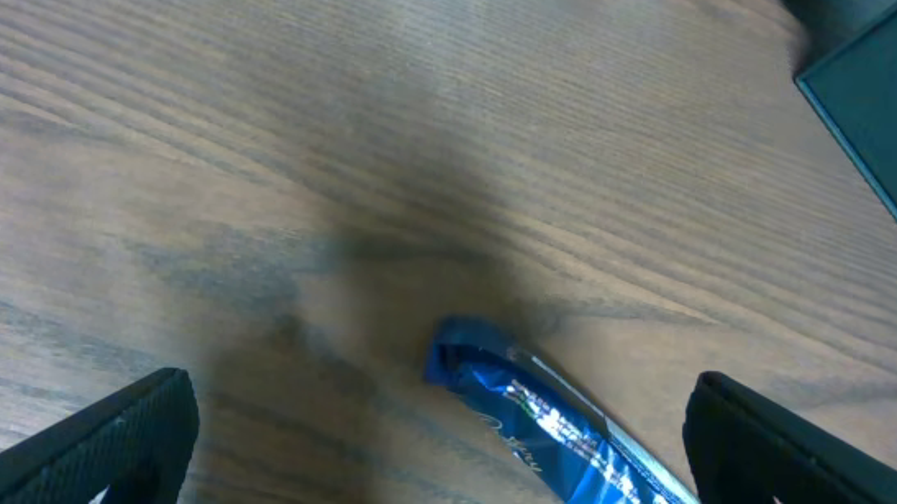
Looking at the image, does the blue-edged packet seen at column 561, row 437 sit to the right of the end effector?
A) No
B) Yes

B)

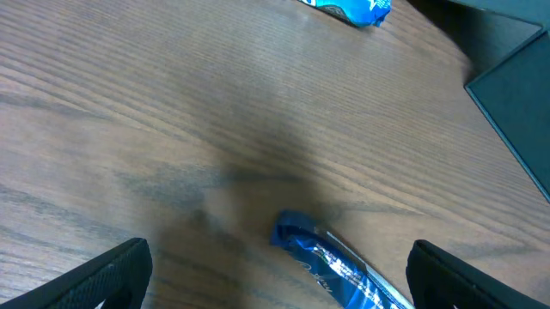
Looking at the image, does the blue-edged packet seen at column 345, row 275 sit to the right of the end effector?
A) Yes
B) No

A)

